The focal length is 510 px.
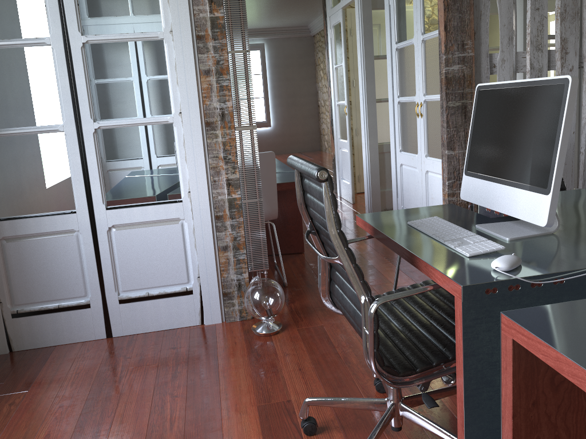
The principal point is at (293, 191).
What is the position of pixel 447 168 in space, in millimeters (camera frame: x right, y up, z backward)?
(875, 127, -2873)

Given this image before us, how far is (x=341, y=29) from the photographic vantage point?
5.58 meters

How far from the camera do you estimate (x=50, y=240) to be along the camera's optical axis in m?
2.68

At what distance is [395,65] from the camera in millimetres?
4174

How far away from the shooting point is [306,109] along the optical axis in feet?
41.1

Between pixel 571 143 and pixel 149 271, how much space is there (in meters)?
2.58

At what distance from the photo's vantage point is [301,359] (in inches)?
94.9

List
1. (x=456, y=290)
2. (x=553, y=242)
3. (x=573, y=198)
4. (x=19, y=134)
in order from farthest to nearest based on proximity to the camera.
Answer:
(x=19, y=134)
(x=573, y=198)
(x=553, y=242)
(x=456, y=290)

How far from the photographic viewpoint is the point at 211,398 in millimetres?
2140

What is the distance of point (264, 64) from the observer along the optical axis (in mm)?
12085

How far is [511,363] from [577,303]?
0.64 feet

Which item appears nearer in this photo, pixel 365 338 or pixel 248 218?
pixel 365 338

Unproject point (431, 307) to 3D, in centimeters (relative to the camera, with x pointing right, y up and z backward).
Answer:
(48, -41, -177)

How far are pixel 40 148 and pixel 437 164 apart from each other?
2532mm

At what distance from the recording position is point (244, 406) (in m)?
2.06

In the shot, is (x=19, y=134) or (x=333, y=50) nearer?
(x=19, y=134)

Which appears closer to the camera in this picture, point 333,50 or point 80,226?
point 80,226

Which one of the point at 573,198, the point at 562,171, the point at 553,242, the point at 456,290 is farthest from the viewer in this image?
the point at 573,198

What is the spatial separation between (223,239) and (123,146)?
73cm

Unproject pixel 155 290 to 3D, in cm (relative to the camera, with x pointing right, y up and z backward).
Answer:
(-76, -55, -282)

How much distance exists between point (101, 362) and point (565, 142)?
2.28 metres

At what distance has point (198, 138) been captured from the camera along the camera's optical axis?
271cm

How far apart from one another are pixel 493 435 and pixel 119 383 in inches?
65.7
